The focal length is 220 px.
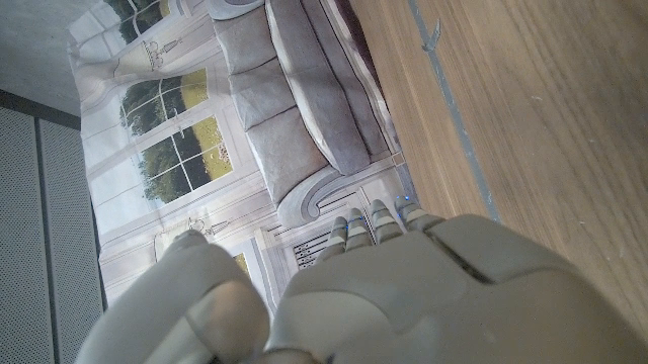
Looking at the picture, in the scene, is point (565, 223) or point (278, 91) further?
point (278, 91)

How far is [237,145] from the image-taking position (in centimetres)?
57.0

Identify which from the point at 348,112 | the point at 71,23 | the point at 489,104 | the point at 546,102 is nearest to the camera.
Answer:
the point at 546,102

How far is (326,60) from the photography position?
60.1cm

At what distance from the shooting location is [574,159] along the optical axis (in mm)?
142

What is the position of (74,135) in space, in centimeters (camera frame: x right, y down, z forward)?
(-136.5, -28.7, 122.2)

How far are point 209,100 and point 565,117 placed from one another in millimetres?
661

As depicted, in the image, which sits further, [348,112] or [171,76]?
[171,76]

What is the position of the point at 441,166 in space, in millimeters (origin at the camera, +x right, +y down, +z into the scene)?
(178, -38, 342)

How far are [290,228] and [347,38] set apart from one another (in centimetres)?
48.0

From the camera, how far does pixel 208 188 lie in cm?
57.7

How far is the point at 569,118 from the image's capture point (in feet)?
0.455

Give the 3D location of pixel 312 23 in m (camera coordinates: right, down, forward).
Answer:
(-0.036, -0.436, 0.627)

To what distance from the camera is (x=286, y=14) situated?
2.062 feet

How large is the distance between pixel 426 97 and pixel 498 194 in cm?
16.5

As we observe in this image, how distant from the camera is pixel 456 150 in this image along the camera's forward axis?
0.940ft

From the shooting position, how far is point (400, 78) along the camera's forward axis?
41.1 cm

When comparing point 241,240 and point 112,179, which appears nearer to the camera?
point 241,240

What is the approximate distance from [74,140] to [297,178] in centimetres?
147.2

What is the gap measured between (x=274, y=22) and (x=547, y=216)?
72.0cm

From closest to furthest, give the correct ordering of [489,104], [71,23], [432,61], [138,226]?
[489,104]
[432,61]
[138,226]
[71,23]

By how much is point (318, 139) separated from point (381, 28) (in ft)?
0.783

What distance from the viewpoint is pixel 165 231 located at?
0.591 metres
